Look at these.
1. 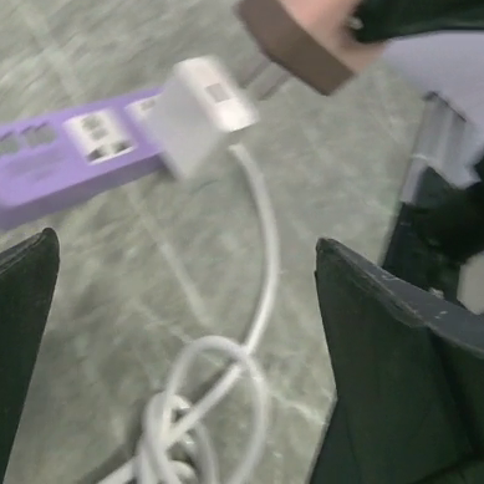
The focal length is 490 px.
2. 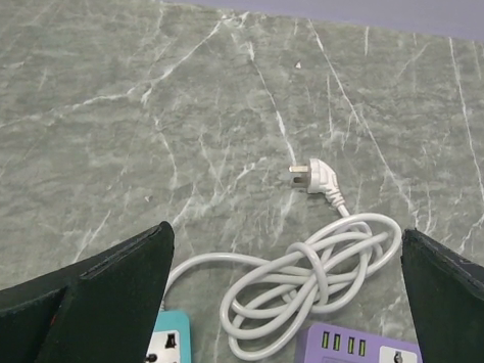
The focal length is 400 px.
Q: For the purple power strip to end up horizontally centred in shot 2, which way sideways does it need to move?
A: left
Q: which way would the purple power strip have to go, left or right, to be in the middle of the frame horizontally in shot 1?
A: right
